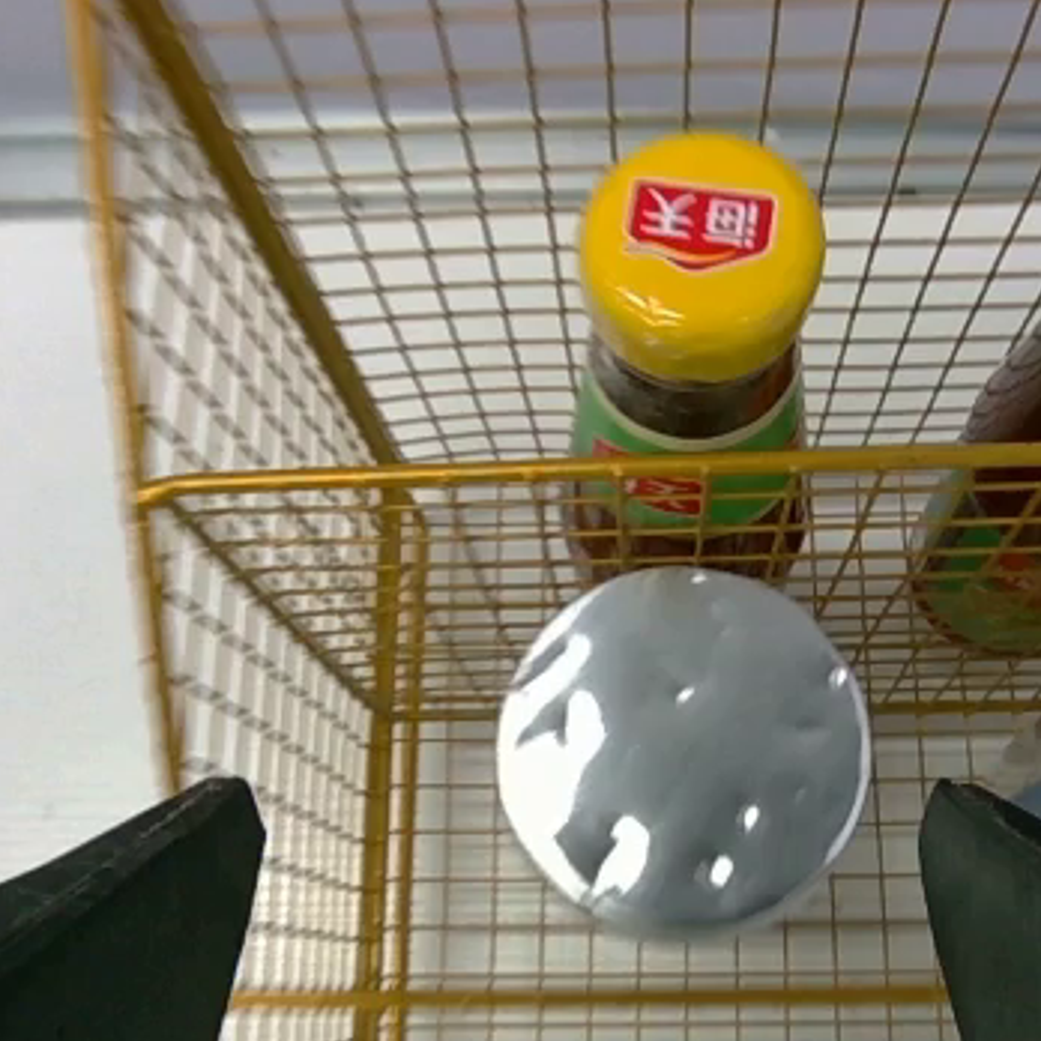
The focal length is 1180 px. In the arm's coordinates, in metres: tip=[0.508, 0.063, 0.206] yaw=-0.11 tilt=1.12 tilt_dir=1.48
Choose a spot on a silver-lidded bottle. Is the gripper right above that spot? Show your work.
Silver-lidded bottle: pixel (683, 719)
Going straight down, the gripper lands at: (593, 825)
Offset right in the picture ≈ 0.013 m
Offset up in the picture ≈ 0.016 m
Picture right, in the arm's axes = (cos(yaw), sin(yaw)) = (cos(-0.11), sin(-0.11)) = (0.994, -0.110)
Picture up, in the arm's axes = (-sin(yaw), cos(yaw)) = (0.110, 0.994)
Move = offset right · picture right + offset up · picture up = 0.013 · (0.994, -0.110) + 0.016 · (0.110, 0.994) = (0.015, 0.014) m
New position = tip + move = (0.508, 0.063) + (0.015, 0.014) = (0.523, 0.077) m
Distance to move = √(0.015² + 0.014²) = 0.021 m
Lined up (within 0.02 m)? 0.021 ≥ 0.02, so no
